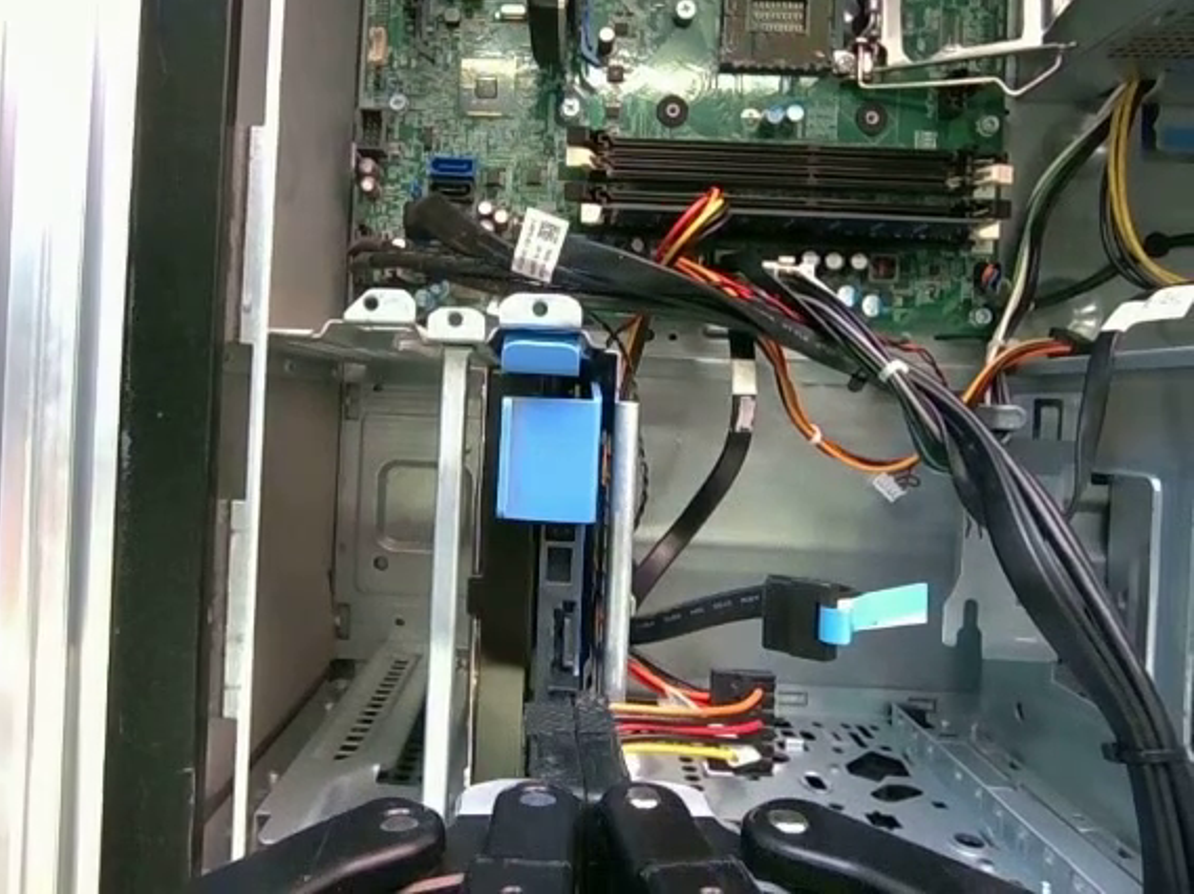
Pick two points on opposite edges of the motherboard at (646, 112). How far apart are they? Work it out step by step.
True size ≈ 24.2 cm
Opposite edges: (359, 112), (1006, 112)
Size in pixels = 1006 - 359 = 647 px
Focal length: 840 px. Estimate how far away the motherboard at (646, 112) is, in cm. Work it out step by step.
Depth = focal length * true size / size in pixels = 840 * 24.2 / 647 = 31.4 cm
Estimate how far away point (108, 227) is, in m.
0.340
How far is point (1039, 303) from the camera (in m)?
0.316
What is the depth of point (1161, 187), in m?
0.317
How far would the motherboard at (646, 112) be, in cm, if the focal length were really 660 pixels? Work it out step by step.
Depth = focal length * true size / size in pixels = 660 * 24.2 / 647 = 24.7 cm
